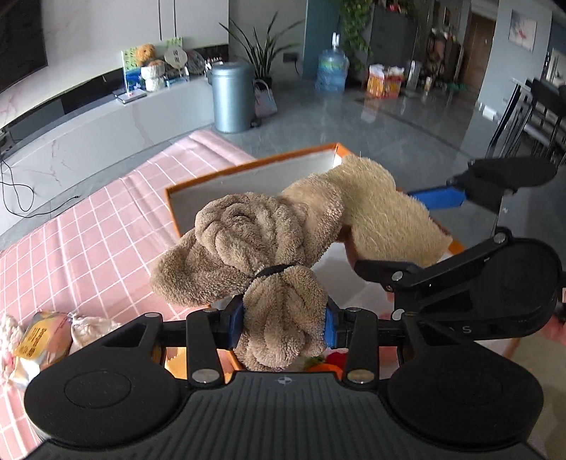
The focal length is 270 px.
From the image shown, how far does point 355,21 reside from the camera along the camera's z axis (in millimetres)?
1685

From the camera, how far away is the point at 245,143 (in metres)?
1.358

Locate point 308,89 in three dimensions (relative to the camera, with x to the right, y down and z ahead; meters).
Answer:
(0.204, -1.302, 2.072)

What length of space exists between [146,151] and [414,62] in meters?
3.015

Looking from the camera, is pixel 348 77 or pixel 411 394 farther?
pixel 348 77

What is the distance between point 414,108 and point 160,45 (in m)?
2.150

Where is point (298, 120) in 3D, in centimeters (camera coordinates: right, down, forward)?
(8.4, -74.3, 157.6)

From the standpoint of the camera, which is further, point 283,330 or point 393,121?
point 393,121

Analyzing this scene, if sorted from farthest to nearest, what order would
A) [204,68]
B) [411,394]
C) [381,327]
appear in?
[204,68] > [381,327] > [411,394]

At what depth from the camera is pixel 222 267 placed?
130 mm

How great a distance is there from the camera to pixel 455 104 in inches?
96.25

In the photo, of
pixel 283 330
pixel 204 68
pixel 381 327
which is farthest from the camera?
pixel 204 68

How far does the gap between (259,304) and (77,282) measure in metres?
0.298

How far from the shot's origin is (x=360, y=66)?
2.020 meters

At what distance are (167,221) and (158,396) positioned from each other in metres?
0.323

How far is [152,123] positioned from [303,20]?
4.930 ft

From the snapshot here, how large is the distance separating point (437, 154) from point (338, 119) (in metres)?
0.699

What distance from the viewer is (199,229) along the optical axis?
134 millimetres

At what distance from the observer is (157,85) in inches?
46.87

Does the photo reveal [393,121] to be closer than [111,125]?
No

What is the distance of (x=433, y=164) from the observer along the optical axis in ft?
4.351

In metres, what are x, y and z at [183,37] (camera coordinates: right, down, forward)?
(-0.635, -1.237, 1.195)

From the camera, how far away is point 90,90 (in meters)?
1.023
